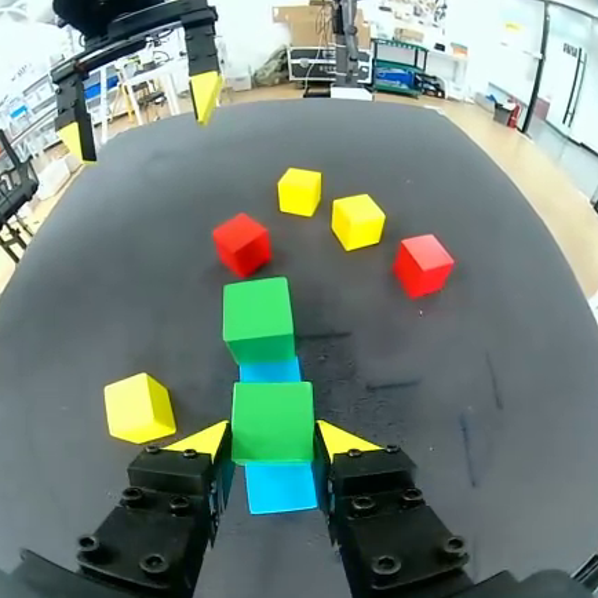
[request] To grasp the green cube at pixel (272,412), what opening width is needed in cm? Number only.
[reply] 2.8
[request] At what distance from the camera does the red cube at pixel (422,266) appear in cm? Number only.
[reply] 17.3
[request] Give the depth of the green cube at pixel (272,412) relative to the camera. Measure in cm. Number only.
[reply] 9.6
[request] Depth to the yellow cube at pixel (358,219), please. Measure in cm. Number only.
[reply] 19.8
